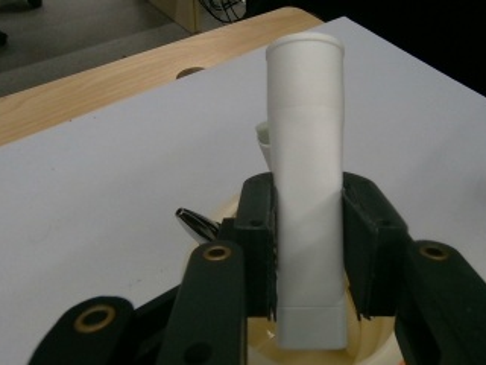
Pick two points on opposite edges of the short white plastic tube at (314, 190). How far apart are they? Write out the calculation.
True span ≈ 1.6 cm
Endpoints: (277, 191), (341, 190)
Apparent span = √((341 - 277)² + (191 - 190)²) = 64 px
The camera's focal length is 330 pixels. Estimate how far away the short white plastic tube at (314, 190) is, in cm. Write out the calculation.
Distance from the camera = focal length · true span / apparent span = 330 · 1.6 / 64 = 8.2 cm
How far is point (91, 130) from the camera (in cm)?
29.8
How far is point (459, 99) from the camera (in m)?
0.407
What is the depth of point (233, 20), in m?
1.651
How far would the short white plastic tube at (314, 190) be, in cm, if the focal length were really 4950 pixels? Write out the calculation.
Distance from the camera = focal length · true span / apparent span = 4950 · 1.6 / 64 = 123.8 cm
